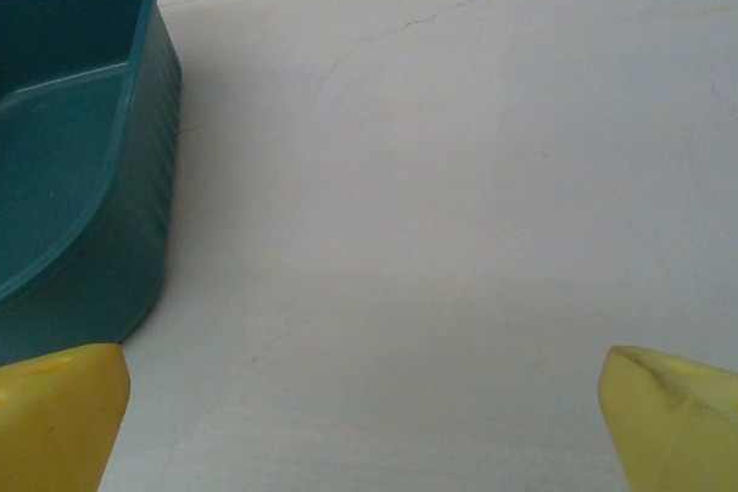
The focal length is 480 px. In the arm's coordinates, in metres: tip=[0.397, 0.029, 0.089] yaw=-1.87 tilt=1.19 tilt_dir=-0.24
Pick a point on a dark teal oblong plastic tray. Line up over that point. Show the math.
Dark teal oblong plastic tray: pixel (76, 68)
Where the gripper would land: (397, 463)
Offset right in the image ≈ -0.206 m
Offset up in the image ≈ 0.239 m
Image right, in the arm's axes = (cos(yaw), sin(yaw)) = (cos(-1.87), sin(-1.87)) = (-0.295, -0.956)
Image up, in the arm's axes = (-sin(yaw), cos(yaw)) = (0.956, -0.295)
Move = offset right · image right + offset up · image up = -0.206 · (-0.295, -0.956) + 0.239 · (0.956, -0.295) = (0.289, 0.126) m
Goal = tip + move = (0.397, 0.029) + (0.289, 0.126) = (0.686, 0.155) m
Distance to move = √(0.289² + 0.126²) = 0.315 m
Lined up before moving (within 0.02 m)? 0.315 ≥ 0.02, so no
